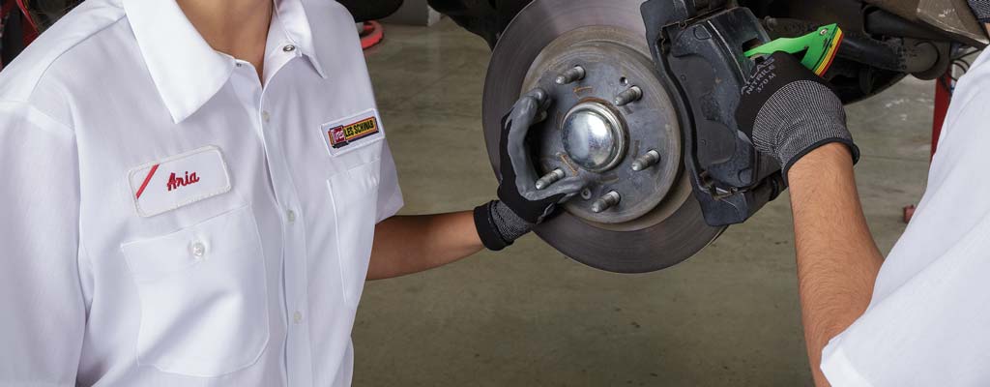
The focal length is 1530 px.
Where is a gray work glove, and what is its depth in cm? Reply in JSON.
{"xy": [520, 180], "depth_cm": 179.5}
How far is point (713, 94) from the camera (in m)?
1.655
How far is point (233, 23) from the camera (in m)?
1.458
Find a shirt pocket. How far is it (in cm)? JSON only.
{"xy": [202, 297], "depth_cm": 142.0}
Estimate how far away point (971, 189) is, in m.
1.190
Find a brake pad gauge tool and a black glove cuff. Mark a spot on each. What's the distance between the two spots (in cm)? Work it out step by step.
Brake pad gauge tool: pixel (808, 44), depth ≈ 157.4 cm
Black glove cuff: pixel (818, 145), depth ≈ 143.1 cm
Gap across the image ≈ 11.0 cm
Depth gap = 157.4 - 143.1 = 14.3 cm
Distance = sqrt(gap across the image^2 + depth gap^2) = sqrt(11.0^2 + 14.3^2) = 18.0 cm
